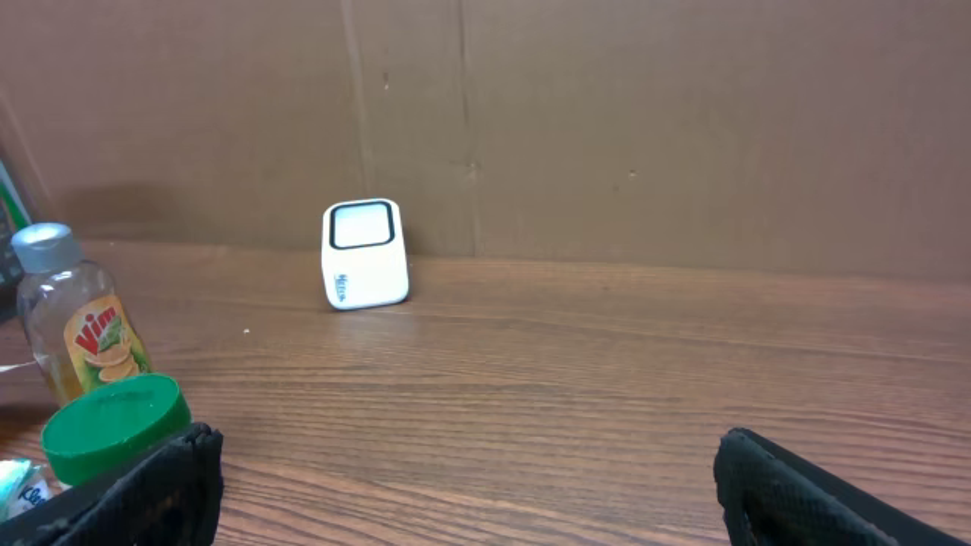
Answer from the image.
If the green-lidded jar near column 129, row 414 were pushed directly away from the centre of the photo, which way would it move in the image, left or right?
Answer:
left
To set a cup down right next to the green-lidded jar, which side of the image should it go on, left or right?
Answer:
left
